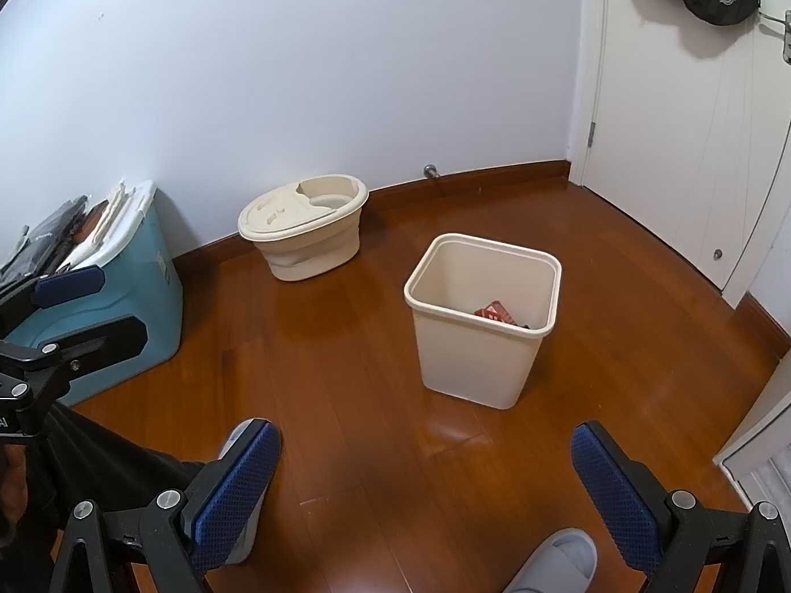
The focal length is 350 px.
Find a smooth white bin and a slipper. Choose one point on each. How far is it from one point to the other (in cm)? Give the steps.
Smooth white bin: at (474, 359), depth ≈ 58.4 cm
Slipper: at (557, 573), depth ≈ 40.4 cm
Gap in the image plane ≈ 34.0 cm
Depth gap = 58.4 - 40.4 = 18.0 cm
Straight-line distance = sqrt(gap in the image plane^2 + depth gap^2) = sqrt(34.0^2 + 18.0^2) = 38.5 cm
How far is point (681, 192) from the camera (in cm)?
95.1
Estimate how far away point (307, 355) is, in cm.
78.7
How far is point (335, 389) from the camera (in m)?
0.723
